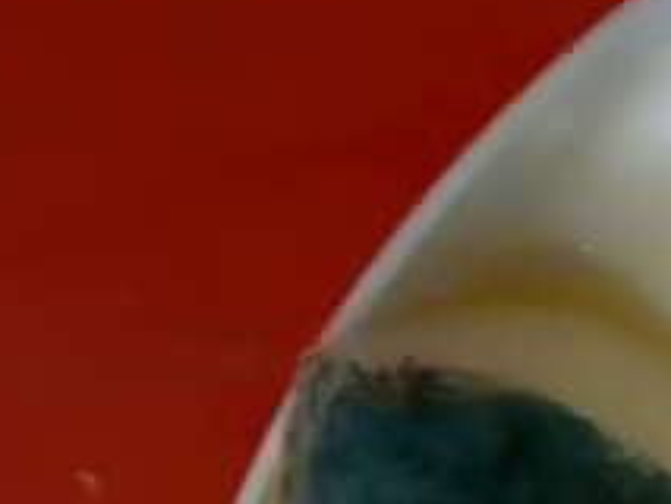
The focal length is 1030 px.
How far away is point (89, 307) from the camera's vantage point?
0.339 ft

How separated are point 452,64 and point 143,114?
30 mm

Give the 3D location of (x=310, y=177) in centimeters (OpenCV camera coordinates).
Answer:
(-0.2, -0.7, 9.8)

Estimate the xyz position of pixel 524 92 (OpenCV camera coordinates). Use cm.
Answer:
(1.7, -1.4, 9.2)

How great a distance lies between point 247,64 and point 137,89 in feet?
0.036

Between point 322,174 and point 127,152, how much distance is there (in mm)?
19

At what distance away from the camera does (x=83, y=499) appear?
0.105m

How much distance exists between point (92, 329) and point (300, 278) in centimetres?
2.2

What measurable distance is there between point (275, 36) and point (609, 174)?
0.033 meters

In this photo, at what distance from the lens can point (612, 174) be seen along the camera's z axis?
3.50 inches

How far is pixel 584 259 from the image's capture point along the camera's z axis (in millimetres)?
90

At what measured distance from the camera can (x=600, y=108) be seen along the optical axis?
3.49 inches

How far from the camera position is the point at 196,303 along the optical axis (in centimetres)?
10.1

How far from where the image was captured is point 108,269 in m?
0.103

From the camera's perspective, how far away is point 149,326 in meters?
0.102

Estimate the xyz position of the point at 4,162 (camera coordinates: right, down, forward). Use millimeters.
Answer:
(-33, -9, 104)

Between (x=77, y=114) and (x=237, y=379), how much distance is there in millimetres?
30

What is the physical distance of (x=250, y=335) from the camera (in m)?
0.100
